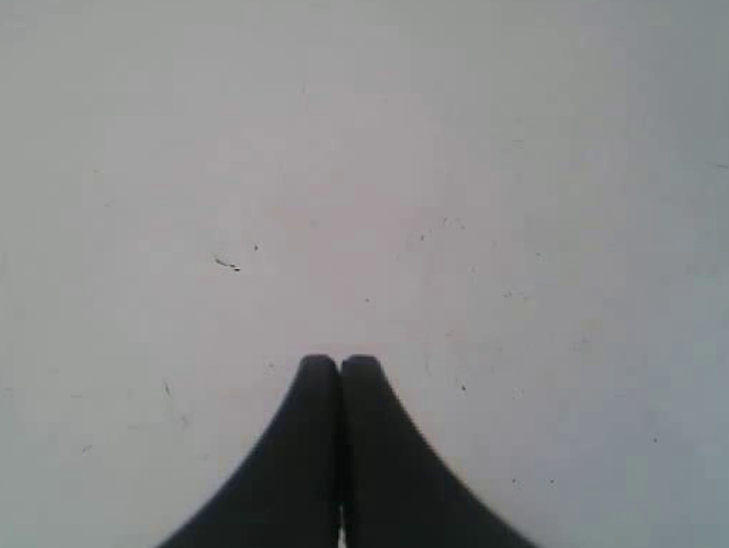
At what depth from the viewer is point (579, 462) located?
247 millimetres

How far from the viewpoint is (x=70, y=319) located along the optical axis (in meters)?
0.28

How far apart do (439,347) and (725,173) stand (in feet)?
0.63

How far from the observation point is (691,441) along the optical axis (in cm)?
25.4

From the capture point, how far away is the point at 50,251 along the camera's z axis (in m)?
0.31

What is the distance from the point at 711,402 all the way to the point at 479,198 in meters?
0.13

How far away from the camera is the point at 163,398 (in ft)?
0.84

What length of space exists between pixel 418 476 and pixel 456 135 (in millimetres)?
315

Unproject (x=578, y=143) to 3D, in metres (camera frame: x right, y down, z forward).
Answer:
(0.114, -0.070, 0.378)

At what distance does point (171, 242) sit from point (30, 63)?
19.9 centimetres

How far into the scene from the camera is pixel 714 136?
386 millimetres

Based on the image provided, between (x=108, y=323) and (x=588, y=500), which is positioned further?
(x=108, y=323)

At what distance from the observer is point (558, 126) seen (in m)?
0.39

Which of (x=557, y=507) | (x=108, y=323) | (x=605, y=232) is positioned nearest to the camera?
(x=557, y=507)

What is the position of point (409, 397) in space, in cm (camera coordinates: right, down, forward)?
(1.6, 4.5, 26.2)

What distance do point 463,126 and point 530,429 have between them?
0.19 meters

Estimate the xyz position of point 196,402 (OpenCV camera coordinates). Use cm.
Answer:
(-6.1, 4.7, 25.6)

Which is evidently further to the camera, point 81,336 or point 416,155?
point 416,155

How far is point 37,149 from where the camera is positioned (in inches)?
14.15

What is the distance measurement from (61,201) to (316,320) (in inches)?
5.72

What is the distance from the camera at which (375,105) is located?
1.310ft

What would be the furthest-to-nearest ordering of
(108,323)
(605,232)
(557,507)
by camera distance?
1. (605,232)
2. (108,323)
3. (557,507)
